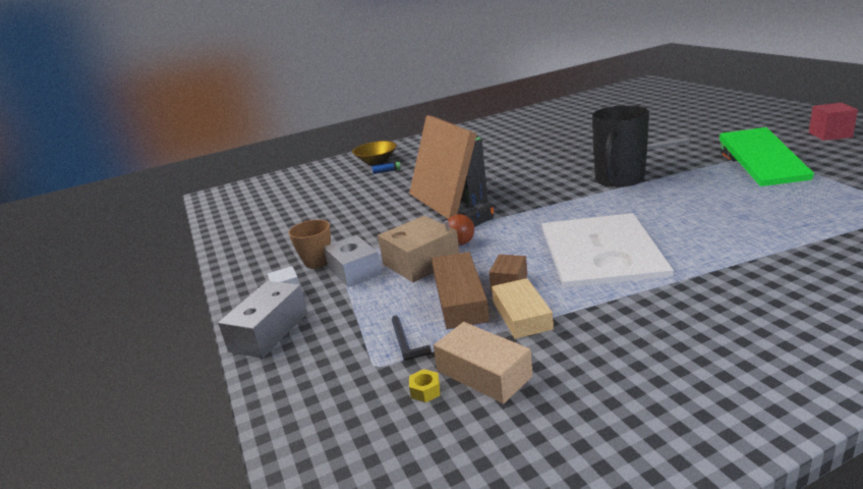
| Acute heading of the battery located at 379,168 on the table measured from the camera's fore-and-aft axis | 88 degrees |
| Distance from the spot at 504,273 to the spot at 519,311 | 2.7 inches |
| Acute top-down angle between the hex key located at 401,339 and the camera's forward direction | 9 degrees |
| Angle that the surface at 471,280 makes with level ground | 0 degrees |
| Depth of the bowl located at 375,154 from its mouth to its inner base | 1.0 inches |
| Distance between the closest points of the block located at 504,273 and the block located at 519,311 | 0.2 inches |
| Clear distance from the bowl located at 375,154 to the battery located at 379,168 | 0.7 inches |
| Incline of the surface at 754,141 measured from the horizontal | 12 degrees |
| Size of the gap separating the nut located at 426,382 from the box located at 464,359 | 0.5 inches |
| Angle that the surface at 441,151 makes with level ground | 67 degrees |
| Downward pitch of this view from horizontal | 27 degrees |
